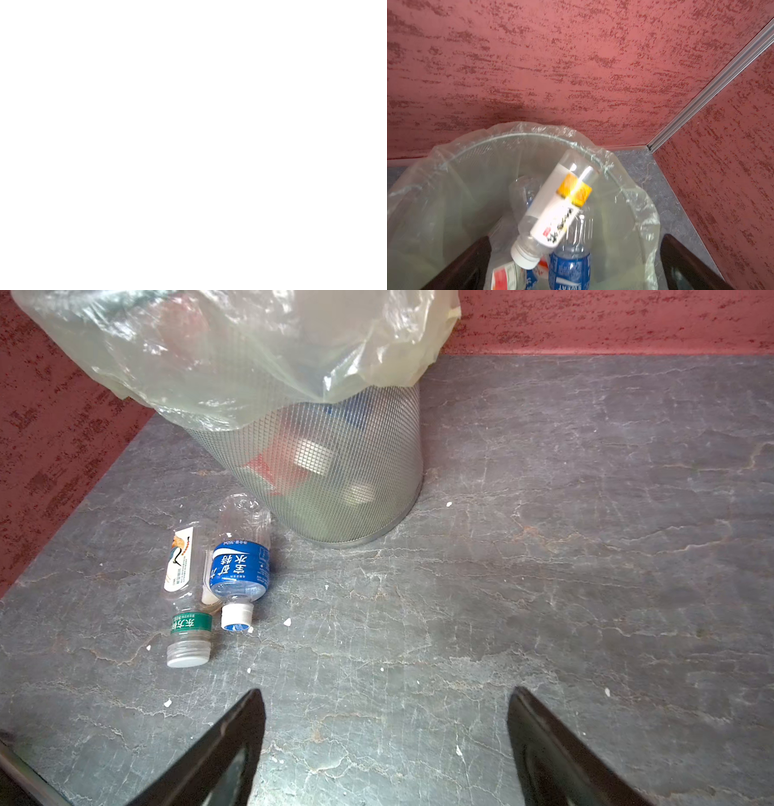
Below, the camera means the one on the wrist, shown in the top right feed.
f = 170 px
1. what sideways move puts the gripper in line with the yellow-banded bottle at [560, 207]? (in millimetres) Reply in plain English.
The side-to-side move that centers the gripper on the yellow-banded bottle at [560, 207] is 15 millimetres left.
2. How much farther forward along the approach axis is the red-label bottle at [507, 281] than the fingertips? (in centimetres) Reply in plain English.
The remaining forward travel before the fingers are even with the red-label bottle at [507, 281] is 4.7 centimetres.
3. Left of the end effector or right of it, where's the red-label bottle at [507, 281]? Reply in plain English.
In this image, the red-label bottle at [507, 281] sits on the gripper's left.
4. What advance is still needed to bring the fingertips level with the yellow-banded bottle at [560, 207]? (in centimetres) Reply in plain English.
The gripper's remaining advance to be level with the yellow-banded bottle at [560, 207] is 7.9 centimetres.
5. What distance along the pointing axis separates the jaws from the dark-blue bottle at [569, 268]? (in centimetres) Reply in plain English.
In the pointing direction, the distance still to close between the jaws and the dark-blue bottle at [569, 268] is 8.6 centimetres.
